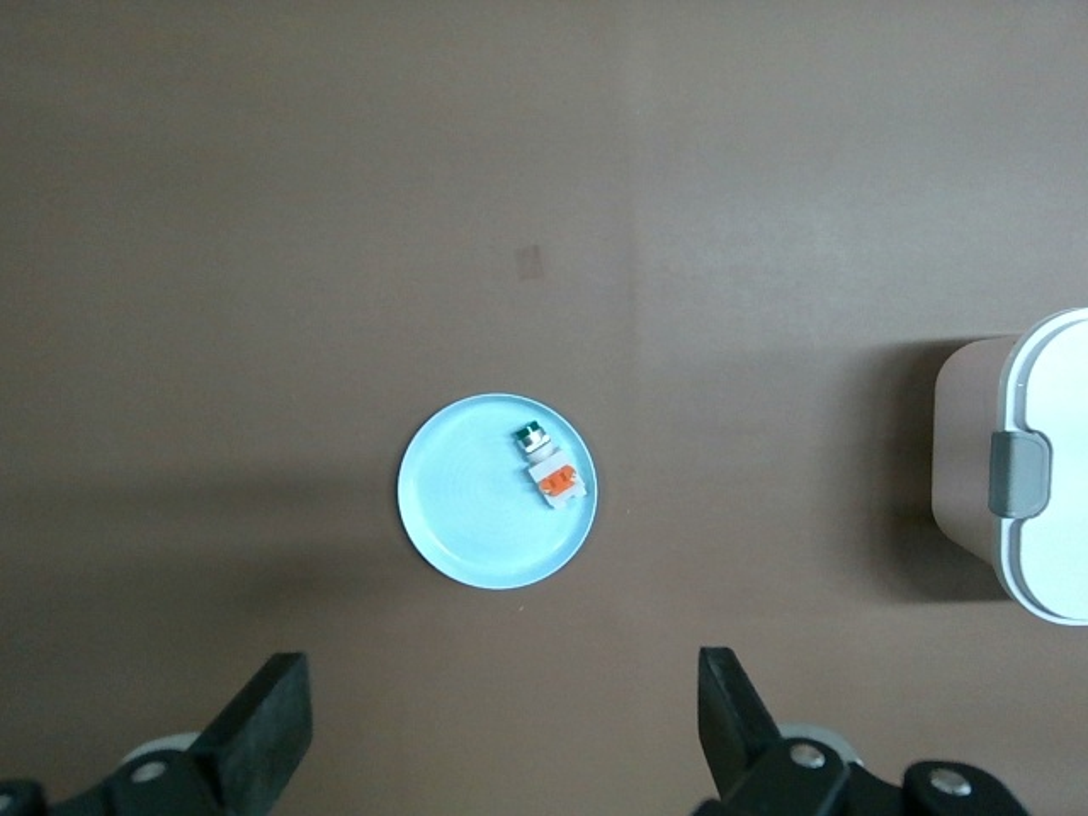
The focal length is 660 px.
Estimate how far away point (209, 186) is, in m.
0.596
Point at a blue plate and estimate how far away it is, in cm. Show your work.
Location: (478, 517)
Edges: (398, 492), (595, 492)
Span in the image = 595 - 398 = 197 px
Physical span ≈ 18.4 cm
Depth = focal length · physical span / span in the image = 660 · 18.4 / 197 = 61.6 cm
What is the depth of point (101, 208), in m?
0.597
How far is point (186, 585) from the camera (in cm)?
63.0
